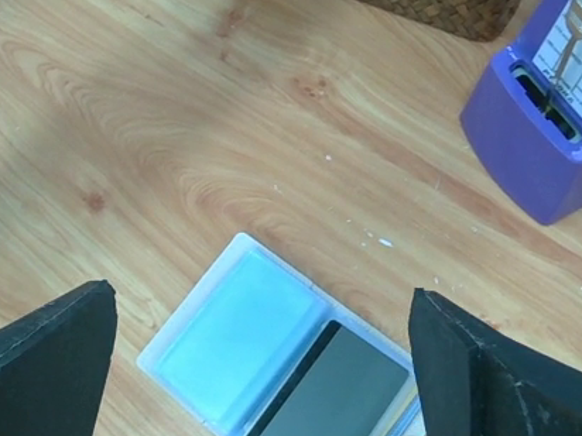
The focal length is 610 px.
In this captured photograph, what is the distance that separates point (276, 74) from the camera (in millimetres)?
436

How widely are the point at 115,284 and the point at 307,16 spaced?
0.783 ft

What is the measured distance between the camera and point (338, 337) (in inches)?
13.69

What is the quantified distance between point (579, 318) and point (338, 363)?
5.50 inches

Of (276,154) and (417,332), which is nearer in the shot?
(417,332)

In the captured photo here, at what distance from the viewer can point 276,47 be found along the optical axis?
445 millimetres

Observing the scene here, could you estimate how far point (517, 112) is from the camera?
1.085 feet

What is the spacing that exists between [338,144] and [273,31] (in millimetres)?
109

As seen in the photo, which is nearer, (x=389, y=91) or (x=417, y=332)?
(x=417, y=332)

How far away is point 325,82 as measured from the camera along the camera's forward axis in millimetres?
427

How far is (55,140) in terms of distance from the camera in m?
0.440

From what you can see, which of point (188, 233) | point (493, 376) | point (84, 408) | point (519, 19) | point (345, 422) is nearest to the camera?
point (493, 376)

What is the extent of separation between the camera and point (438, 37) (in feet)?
1.408

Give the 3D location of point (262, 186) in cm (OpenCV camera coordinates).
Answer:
(-1.9, -2.0, 40.3)

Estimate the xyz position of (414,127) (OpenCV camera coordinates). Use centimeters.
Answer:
(8.2, -6.0, 40.4)

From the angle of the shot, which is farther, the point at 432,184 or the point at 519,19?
the point at 519,19

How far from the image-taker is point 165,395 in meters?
0.358

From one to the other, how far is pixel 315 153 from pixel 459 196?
0.098 m

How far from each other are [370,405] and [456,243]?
0.112m

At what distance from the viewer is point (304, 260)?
37.9cm

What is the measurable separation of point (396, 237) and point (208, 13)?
0.230 meters

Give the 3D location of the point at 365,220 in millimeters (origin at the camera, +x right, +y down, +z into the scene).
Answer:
(47, 2, 384)

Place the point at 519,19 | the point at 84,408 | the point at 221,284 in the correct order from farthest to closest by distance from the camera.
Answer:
the point at 519,19 → the point at 221,284 → the point at 84,408
